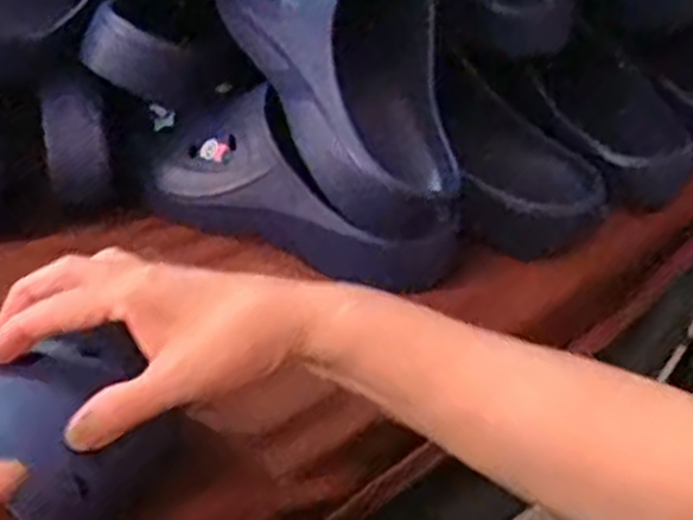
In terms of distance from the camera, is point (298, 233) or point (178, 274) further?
point (298, 233)

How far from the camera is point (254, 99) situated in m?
0.602

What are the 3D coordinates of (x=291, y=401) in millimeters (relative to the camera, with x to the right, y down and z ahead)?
(-29, 75, 485)

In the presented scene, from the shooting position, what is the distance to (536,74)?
0.676 metres

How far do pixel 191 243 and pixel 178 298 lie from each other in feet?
0.693

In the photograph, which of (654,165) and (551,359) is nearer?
(551,359)

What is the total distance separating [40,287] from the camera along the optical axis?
42.8cm

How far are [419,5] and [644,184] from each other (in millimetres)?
214

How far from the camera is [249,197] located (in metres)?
0.595

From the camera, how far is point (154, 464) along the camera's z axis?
45.9 centimetres

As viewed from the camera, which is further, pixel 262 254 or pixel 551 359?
pixel 262 254

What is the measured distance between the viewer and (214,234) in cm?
61.9

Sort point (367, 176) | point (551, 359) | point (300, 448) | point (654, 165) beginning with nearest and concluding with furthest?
1. point (551, 359)
2. point (300, 448)
3. point (367, 176)
4. point (654, 165)

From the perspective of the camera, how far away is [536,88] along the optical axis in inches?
26.39

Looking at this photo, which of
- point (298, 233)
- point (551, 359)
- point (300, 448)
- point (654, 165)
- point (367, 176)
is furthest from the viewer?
point (654, 165)

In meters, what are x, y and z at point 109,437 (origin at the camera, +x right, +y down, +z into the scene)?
(-0.100, 0.075, 0.383)

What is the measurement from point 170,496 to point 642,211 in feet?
1.345

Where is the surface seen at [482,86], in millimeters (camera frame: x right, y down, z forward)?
(93, -120, 653)

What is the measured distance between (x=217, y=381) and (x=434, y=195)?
0.213m

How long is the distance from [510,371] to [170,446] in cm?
18.2

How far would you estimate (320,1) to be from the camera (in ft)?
1.839

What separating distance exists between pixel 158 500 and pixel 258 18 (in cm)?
30.8

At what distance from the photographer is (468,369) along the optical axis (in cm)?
39.3
